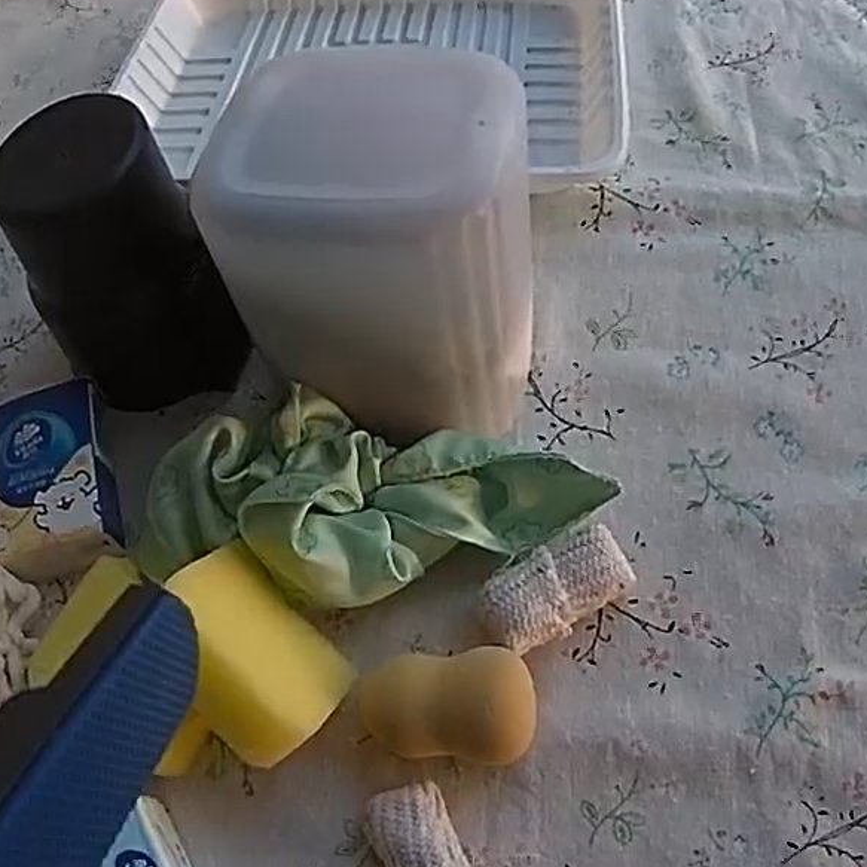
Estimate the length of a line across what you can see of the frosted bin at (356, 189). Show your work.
True size ≈ 13.8 cm
Opposite edges: (354, 49), (367, 426)
Size in pixels = √((367 − 354)² + (426 − 49)²) = 377 px
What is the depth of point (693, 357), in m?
0.382
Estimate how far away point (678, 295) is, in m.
0.401
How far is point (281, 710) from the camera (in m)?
0.251
